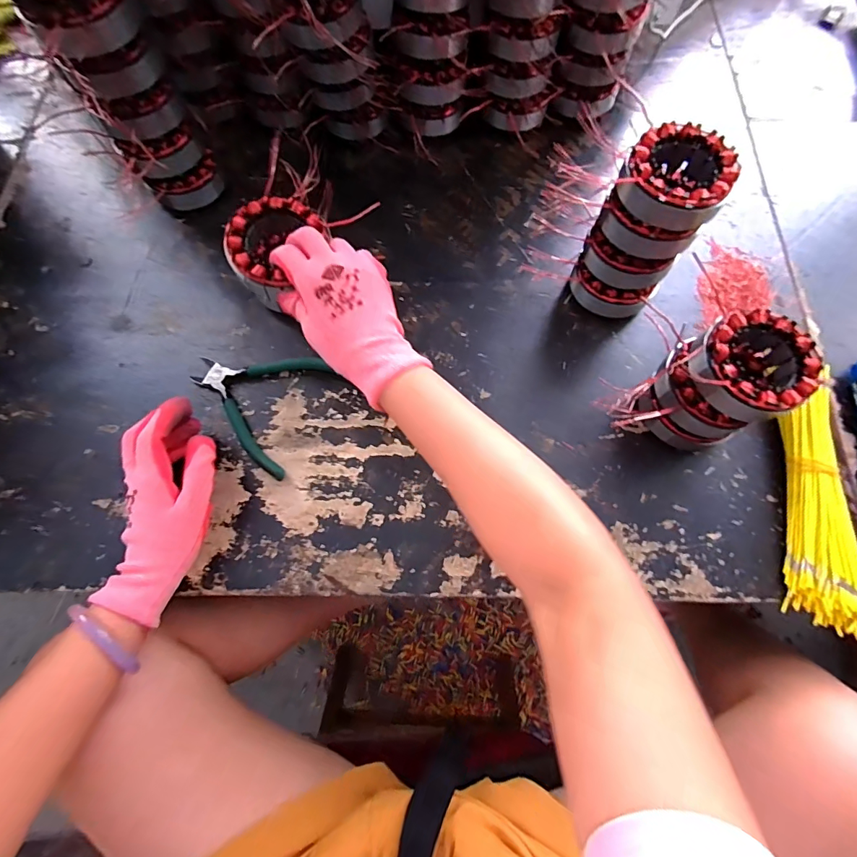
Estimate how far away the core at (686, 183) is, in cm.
36.4
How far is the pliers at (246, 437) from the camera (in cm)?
42.8
